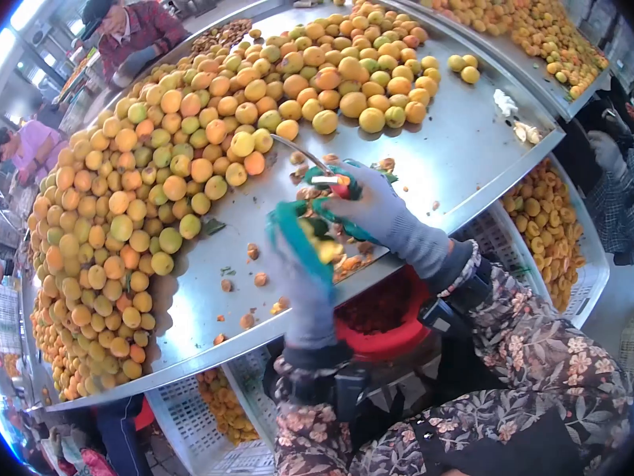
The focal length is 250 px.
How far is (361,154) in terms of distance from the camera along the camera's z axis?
0.414 meters

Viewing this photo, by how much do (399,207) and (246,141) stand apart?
0.922ft

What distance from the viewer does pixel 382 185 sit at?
24.6 centimetres

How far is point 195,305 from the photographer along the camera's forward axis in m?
0.379

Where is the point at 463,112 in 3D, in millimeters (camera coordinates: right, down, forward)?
(302, -258, 393)

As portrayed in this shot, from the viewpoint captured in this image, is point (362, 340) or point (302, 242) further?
point (362, 340)

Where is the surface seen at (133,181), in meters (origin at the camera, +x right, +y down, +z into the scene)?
(-0.348, -0.105, 0.361)

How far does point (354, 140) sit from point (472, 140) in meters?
0.229

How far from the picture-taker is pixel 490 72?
370 millimetres

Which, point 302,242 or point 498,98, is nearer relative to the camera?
point 302,242

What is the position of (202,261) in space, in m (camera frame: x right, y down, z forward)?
(-0.200, 0.041, 0.396)

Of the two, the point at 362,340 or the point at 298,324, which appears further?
the point at 362,340

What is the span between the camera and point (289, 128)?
41.2 centimetres

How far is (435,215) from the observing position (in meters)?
0.344

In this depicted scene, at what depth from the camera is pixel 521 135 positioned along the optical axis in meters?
0.344

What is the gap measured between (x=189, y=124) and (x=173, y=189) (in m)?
0.135

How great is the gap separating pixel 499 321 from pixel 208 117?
57.2 cm

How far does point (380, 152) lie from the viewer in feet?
1.331

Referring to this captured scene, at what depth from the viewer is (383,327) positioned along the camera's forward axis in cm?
59.9

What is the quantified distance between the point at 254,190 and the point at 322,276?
0.249 meters

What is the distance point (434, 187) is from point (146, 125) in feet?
1.812
